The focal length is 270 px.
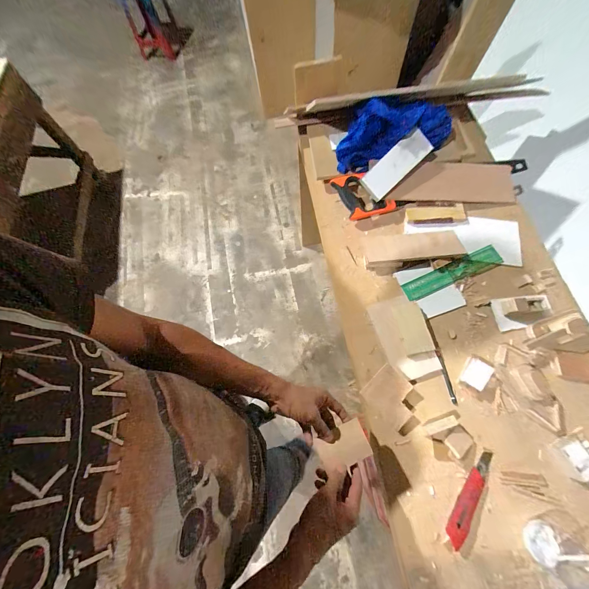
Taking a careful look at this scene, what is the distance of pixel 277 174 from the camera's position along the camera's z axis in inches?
67.00

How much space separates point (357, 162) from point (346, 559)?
147.2 cm

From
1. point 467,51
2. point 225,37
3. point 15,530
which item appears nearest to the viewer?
point 15,530

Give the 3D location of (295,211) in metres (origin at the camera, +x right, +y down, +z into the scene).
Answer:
(0.006, -0.535, 1.719)

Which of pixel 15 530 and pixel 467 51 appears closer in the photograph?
pixel 15 530

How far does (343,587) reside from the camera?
3.460 feet

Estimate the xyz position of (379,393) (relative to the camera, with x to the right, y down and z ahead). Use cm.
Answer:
(17.7, 20.7, 55.3)

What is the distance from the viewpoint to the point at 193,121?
192.4 cm

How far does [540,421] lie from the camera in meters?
0.52

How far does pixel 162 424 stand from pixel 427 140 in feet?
2.44

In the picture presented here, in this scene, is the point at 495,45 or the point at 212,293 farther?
the point at 212,293

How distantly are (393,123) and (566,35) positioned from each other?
0.72 metres

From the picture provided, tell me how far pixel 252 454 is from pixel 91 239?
202.5cm

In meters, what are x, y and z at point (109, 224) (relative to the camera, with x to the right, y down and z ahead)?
(-1.270, -0.480, 1.824)

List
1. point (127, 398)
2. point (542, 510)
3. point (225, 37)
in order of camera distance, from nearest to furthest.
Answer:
1. point (127, 398)
2. point (542, 510)
3. point (225, 37)

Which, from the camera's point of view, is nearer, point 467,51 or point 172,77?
point 467,51

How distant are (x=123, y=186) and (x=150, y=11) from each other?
108.9 cm

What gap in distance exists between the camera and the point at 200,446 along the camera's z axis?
29.4 centimetres

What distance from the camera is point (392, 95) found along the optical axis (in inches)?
22.27

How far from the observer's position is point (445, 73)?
0.72 meters

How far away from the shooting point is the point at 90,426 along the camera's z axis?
0.613 feet

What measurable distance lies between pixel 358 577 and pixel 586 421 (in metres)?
1.12

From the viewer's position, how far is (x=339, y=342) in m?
1.35
